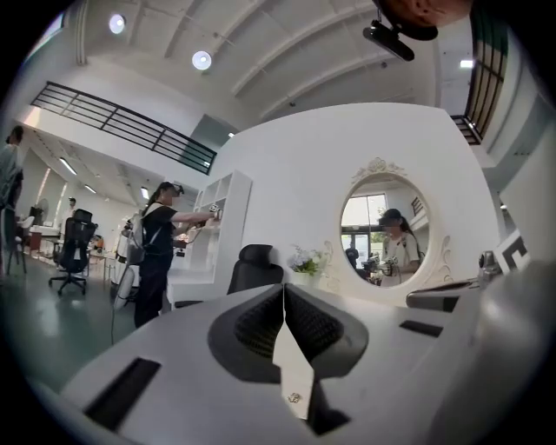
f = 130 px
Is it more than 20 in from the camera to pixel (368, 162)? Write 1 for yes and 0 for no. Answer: 1
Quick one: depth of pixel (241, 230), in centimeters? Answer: 129.5
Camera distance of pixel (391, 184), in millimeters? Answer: 578
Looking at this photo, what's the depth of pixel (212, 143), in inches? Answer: 131.4
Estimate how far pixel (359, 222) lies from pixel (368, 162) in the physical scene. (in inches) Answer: 13.6
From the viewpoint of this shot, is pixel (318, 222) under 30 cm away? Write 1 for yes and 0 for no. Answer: 0
